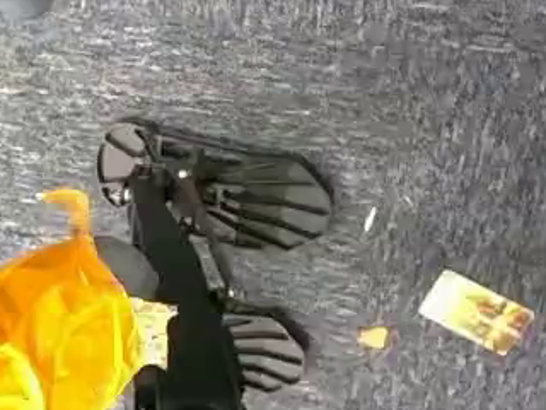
In camera coordinates, pixel (430, 60) has a depth of 0.630 m.
As the crow flies, pixel (202, 45) to pixel (169, 139) is 0.097 m.
The distance between the lens and pixel (169, 139) is 0.702 m.
Seen from the camera, pixel (241, 178) lies at a depth of 0.694 m.
Pixel (142, 31) and pixel (545, 111) sit about 0.353 m from each other.
The Euclidean distance from pixel (219, 93) to pixel (430, 60) measures 0.188 m.
